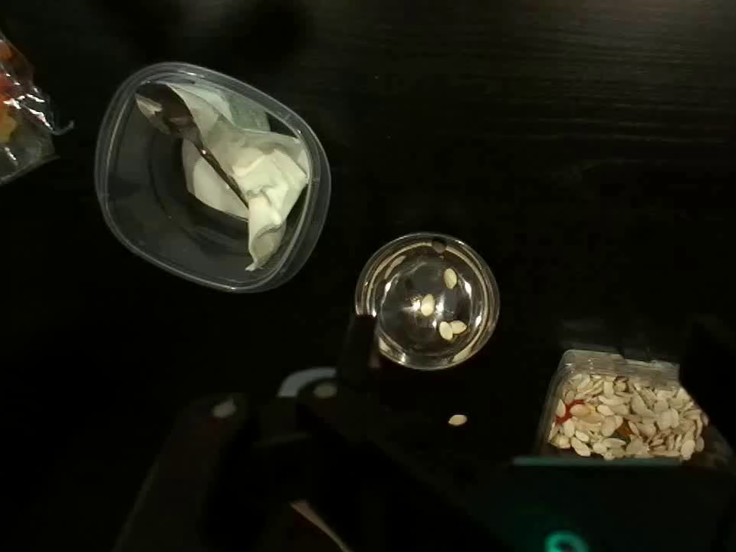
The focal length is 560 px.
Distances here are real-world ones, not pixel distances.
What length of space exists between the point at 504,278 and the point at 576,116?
15.4 centimetres

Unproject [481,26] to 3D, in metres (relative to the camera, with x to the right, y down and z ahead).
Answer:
(0.090, -0.199, 0.442)

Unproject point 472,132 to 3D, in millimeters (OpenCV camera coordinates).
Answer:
(89, -122, 470)

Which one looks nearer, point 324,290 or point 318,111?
point 318,111

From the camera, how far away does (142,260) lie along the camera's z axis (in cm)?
55.7

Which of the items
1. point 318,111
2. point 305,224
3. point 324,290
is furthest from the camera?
point 324,290

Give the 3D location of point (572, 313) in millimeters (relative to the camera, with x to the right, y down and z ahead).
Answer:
(192, 35, 513)

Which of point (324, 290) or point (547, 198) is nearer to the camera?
point (547, 198)

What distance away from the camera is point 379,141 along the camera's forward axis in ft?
1.59

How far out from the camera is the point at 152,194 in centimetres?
49.0

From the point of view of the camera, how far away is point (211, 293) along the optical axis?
22.06 inches

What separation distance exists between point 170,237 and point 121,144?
3.20 inches

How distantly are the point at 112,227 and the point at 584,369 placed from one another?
416 mm

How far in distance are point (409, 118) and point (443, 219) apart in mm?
93

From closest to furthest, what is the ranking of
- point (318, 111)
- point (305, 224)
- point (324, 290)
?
point (305, 224)
point (318, 111)
point (324, 290)

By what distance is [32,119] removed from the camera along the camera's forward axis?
512mm

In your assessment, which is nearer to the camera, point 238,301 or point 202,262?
point 202,262

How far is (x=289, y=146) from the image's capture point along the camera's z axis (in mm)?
470

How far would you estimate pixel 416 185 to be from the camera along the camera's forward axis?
0.49 metres

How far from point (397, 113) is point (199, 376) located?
13.14 inches

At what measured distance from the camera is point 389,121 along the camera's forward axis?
0.48 metres

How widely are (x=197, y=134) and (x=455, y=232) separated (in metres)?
0.23

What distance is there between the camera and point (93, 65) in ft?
1.63
